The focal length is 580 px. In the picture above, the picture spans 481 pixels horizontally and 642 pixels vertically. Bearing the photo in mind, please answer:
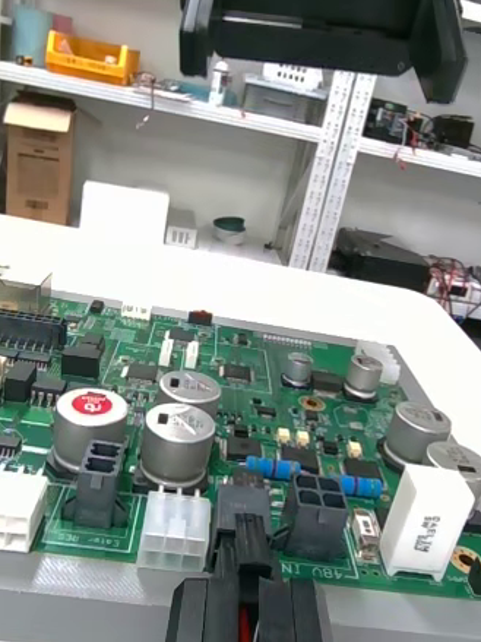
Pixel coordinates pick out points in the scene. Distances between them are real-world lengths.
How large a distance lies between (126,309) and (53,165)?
7.542 feet

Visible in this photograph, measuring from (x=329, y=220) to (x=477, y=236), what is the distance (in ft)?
3.339

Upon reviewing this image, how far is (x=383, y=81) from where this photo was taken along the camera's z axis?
272.3cm

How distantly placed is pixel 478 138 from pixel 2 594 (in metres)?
3.177

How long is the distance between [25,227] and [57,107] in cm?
172.2

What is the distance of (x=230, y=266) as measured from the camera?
0.836 m

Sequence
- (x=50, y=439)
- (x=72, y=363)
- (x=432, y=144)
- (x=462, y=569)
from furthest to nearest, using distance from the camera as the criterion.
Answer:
(x=432, y=144) → (x=72, y=363) → (x=50, y=439) → (x=462, y=569)

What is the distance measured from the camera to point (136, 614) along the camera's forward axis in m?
0.116

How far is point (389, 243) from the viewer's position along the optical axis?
2.916m

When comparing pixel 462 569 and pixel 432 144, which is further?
pixel 432 144

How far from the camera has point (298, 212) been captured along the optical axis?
260.0cm

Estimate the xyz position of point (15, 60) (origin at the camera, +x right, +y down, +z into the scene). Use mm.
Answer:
(-880, -1020, 2293)

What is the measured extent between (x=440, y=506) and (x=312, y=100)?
2.443 meters

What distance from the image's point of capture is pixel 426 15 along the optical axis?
0.249 meters

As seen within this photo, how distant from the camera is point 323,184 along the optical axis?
2439 millimetres

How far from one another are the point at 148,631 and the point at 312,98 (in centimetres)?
245.2

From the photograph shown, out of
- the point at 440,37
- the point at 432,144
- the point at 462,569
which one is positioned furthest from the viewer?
the point at 432,144

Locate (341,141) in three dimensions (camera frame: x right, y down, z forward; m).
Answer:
(0.418, -0.744, 2.373)

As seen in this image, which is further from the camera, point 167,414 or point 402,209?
point 402,209

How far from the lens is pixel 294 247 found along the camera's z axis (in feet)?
8.291

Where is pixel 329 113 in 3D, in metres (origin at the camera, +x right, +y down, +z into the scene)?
(0.363, -0.844, 2.334)

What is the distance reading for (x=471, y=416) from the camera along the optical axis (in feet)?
1.804
